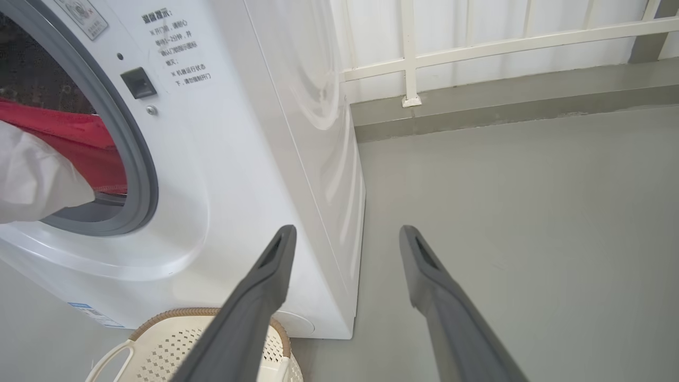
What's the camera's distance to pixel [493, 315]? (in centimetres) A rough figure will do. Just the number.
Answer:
47
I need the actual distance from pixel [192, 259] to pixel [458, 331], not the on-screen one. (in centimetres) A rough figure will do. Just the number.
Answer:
37
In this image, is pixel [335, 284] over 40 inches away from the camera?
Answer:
Nope.
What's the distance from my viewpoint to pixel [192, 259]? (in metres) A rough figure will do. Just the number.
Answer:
0.35
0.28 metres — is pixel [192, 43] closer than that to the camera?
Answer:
Yep.
